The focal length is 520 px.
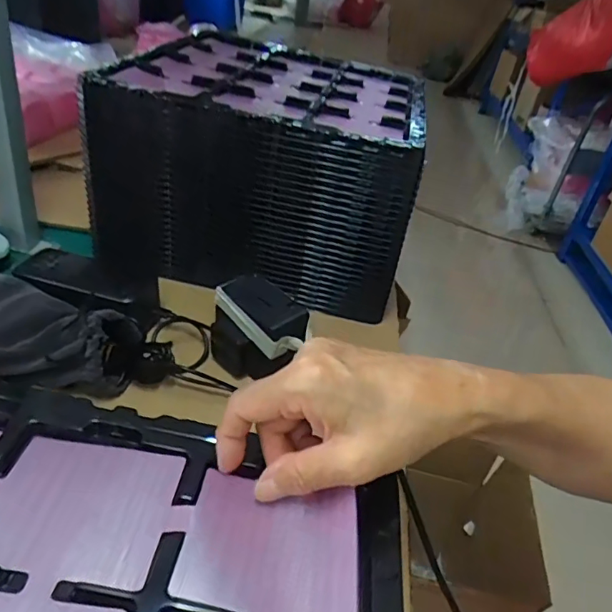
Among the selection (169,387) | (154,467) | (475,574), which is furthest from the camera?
(475,574)

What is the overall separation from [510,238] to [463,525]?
1784mm

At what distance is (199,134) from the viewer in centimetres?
48.7

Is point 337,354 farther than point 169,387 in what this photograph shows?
No

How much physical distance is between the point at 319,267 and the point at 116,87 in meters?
0.26

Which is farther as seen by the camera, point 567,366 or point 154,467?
point 567,366

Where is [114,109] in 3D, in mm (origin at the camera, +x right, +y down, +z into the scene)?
(-181, -186, 491)

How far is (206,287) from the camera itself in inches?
23.04

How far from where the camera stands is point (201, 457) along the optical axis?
298 mm

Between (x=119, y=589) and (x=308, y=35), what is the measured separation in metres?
2.15

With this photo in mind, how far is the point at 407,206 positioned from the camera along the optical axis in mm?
494

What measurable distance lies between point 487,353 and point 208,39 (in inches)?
67.83

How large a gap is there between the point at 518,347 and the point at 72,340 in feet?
6.53

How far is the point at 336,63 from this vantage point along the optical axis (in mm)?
727

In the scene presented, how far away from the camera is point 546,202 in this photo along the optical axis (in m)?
2.24

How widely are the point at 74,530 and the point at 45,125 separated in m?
0.75

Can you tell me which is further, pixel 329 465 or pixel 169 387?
pixel 169 387

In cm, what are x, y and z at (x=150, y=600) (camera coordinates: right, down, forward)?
(-7.1, 13.4, 23.6)

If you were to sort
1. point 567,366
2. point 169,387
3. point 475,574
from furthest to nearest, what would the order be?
point 567,366 > point 475,574 > point 169,387

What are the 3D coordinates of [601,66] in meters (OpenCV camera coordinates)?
(1.292, -1.048, 2.279)

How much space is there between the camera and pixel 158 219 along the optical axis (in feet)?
1.79

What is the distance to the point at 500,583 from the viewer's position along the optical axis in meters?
0.86

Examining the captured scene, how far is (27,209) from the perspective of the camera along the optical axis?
22.96 inches
